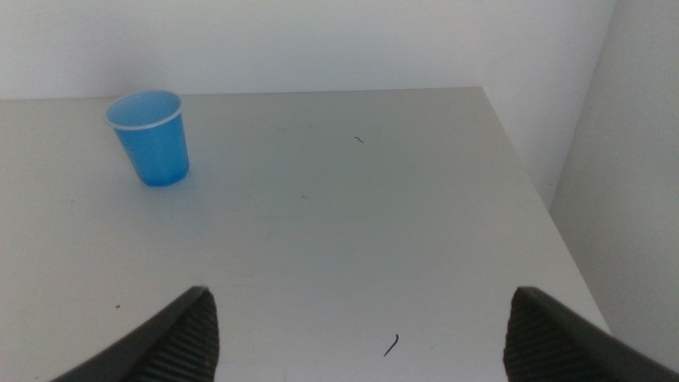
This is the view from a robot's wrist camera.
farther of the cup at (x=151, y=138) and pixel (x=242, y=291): the cup at (x=151, y=138)
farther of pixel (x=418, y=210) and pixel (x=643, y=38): pixel (x=643, y=38)
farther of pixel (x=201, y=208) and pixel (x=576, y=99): pixel (x=576, y=99)
